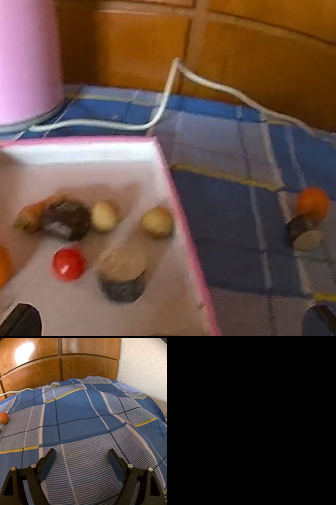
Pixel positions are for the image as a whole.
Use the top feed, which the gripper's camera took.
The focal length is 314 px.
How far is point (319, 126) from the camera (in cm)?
52.9
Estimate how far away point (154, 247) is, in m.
0.257
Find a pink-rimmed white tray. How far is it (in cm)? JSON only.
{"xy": [152, 163], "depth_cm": 33.2}
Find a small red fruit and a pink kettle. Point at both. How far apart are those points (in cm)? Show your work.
Small red fruit: at (69, 263), depth ≈ 21.1 cm
Pink kettle: at (10, 42), depth ≈ 29.7 cm
Offset across the image ≈ 26.5 cm
Depth offset = 29.7 − 21.1 = 8.6 cm
Distance = √(offset across the image² + depth offset²) = √(26.5² + 8.6²) = 27.9 cm
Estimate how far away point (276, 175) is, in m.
0.378
